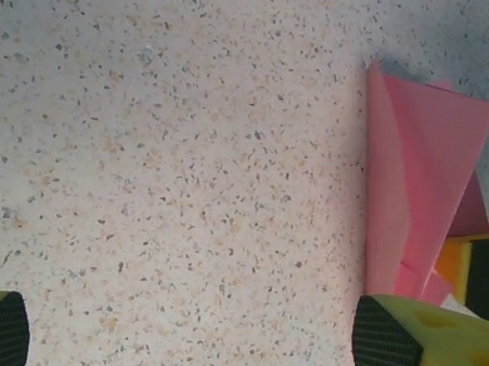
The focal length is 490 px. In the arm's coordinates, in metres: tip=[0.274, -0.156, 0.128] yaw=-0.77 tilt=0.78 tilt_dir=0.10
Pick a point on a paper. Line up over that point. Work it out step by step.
Paper: pixel (426, 129)
Where the gripper would land: (30, 248)
Gap right in the image ≈ 0.210 m
Gap up in the image ≈ 0.056 m
Image right, in the arm's axes = (cos(yaw), sin(yaw)) = (cos(-0.77), sin(-0.77)) = (0.718, -0.696)
Image up, in the arm's axes = (-sin(yaw), cos(yaw)) = (0.696, 0.718)
Move = gap right × image right + gap up × image up = 0.210 × (0.718, -0.696) + 0.056 × (0.696, 0.718) = (0.190, -0.106) m
New position = tip + move = (0.274, -0.156) + (0.190, -0.106) = (0.464, -0.262) m
Length of the move = √(0.190² + (-0.106)²) = 0.218 m
Lined up already (within 0.02 m)? 0.218 ≥ 0.02, so no
